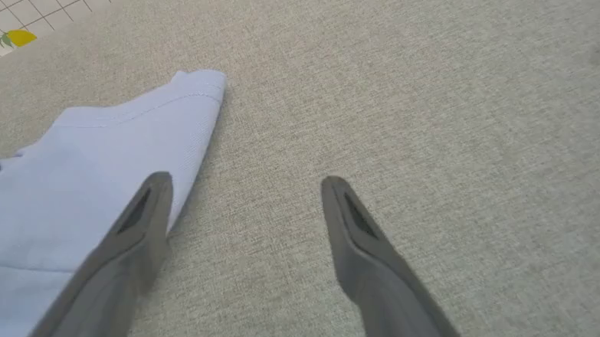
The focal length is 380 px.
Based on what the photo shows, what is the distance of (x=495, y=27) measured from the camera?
216mm

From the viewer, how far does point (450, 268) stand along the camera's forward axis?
0.156 meters

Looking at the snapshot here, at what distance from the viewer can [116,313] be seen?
0.224 ft

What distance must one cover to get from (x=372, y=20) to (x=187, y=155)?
138mm

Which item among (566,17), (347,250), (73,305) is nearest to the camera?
(73,305)

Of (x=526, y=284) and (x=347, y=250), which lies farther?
(x=526, y=284)

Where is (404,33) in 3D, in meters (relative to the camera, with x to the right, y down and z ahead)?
(0.058, -0.077, 0.222)

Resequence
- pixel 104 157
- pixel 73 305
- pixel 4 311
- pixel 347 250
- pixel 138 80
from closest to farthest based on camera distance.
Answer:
1. pixel 73 305
2. pixel 347 250
3. pixel 4 311
4. pixel 104 157
5. pixel 138 80

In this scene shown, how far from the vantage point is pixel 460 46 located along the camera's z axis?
0.212m

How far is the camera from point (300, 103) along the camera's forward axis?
204 mm

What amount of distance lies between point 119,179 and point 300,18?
15.3 cm

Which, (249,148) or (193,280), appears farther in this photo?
(249,148)

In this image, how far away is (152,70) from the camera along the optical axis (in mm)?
244

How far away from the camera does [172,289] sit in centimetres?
16.1

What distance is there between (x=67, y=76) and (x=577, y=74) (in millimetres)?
318

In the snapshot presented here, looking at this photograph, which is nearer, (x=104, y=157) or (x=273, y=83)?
(x=104, y=157)

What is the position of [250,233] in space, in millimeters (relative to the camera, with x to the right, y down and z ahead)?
(-22, 29, 169)

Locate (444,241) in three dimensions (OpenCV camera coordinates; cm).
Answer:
(5.5, 2.8, 16.1)

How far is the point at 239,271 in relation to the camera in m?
0.162

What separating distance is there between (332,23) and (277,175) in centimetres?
11.2

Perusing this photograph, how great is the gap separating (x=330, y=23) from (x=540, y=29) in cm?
10.8

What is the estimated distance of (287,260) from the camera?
0.530ft
